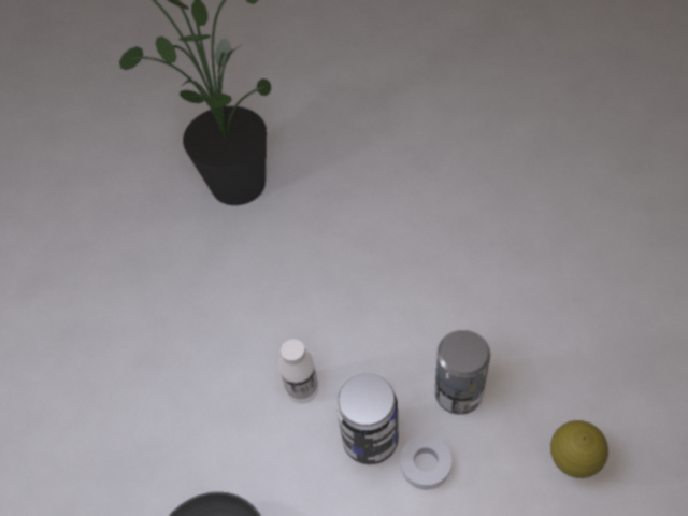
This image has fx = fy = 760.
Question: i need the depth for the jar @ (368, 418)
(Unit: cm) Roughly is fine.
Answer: About 89 centimetres

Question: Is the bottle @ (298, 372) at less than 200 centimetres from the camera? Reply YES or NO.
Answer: YES

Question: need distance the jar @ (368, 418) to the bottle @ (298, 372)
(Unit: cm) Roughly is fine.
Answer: About 13 centimetres

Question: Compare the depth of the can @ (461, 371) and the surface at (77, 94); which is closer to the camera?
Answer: The can @ (461, 371)

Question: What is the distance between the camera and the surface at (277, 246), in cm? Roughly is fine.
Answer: About 121 centimetres

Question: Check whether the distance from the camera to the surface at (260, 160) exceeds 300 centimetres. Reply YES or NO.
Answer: NO

